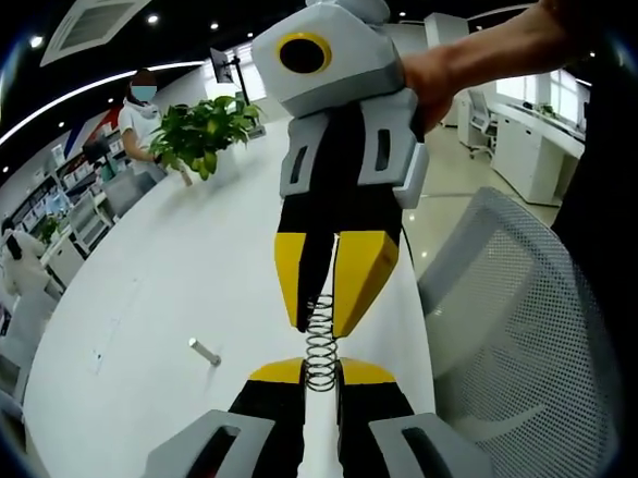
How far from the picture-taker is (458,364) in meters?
0.224

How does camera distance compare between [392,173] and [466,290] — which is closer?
[392,173]

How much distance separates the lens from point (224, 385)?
226 mm

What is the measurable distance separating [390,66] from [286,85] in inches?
2.31

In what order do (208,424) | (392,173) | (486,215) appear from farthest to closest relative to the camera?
(486,215) > (392,173) > (208,424)

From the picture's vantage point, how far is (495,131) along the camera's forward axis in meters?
1.953

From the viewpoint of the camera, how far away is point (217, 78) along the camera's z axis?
141.1 centimetres

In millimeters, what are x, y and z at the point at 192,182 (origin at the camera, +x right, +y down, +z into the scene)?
(-516, -237, 819)

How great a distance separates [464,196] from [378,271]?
7.519ft

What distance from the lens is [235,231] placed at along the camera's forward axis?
0.487 m

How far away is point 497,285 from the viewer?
19.7 cm

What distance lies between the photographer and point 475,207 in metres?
0.216

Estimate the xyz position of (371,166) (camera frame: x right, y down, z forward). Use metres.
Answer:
(0.024, -0.034, 0.102)

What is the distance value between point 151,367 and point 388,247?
1.266ft

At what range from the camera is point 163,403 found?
7.97 inches

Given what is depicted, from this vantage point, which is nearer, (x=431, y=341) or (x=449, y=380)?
(x=449, y=380)

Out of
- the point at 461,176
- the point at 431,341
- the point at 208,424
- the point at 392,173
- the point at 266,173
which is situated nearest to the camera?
the point at 208,424

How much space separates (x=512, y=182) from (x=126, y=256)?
117.29 inches

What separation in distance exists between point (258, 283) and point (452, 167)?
2.825m

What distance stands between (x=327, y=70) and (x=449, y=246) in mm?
246

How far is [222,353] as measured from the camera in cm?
26.5

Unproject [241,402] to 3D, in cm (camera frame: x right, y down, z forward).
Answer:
(-2.7, 5.4, 6.0)

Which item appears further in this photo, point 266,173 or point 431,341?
point 266,173
